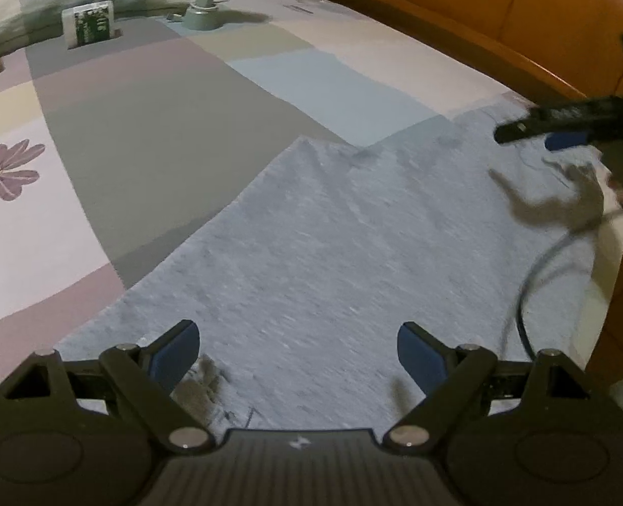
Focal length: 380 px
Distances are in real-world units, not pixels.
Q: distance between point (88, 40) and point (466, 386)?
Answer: approximately 622 mm
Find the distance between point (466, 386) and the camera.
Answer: approximately 76 mm
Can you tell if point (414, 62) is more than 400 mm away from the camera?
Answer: yes
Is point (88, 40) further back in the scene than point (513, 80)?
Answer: no
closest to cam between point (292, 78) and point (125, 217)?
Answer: point (125, 217)
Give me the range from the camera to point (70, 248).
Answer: approximately 218 mm
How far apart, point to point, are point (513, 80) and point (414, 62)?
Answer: approximately 216 mm
